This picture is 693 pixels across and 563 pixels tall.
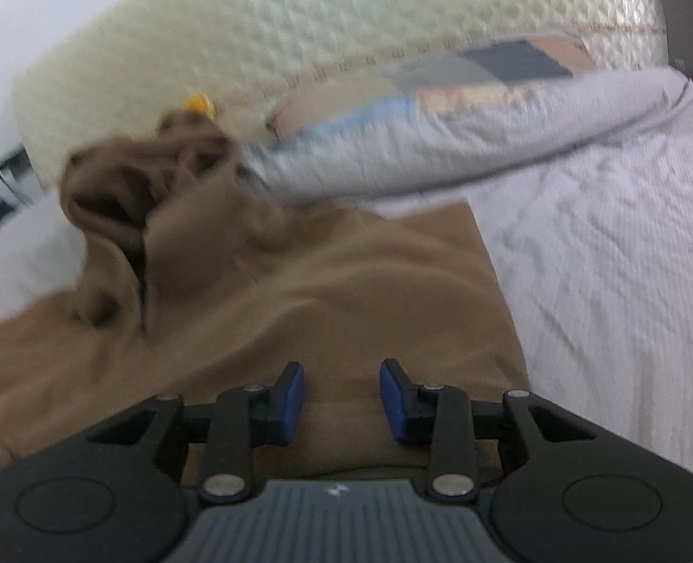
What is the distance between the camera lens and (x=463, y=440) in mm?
71

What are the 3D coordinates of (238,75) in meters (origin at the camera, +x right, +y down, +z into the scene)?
(-0.219, -0.423, 0.703)

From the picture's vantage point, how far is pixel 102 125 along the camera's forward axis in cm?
73.9

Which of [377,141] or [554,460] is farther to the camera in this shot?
[377,141]

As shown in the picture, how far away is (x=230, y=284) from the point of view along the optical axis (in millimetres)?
314

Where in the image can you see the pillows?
(464, 127)

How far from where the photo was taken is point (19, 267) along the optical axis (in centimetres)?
52.7

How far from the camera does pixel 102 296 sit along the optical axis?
0.36 metres

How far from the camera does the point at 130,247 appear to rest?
1.148 feet

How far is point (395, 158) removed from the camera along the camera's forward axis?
1.399 feet

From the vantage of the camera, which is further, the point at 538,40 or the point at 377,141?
the point at 538,40

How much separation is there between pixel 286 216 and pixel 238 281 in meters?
0.08

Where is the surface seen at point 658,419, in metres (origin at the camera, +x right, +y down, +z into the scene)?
(0.151, 0.065, 0.135)

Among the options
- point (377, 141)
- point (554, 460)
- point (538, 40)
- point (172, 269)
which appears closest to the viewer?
point (554, 460)

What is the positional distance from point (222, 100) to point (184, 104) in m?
0.09

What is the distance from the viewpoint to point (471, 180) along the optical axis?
42.2 cm

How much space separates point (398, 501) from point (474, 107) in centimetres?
46.9

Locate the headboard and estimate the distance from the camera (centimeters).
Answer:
[334, 22], 66.0 centimeters

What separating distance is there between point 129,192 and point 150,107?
522 millimetres
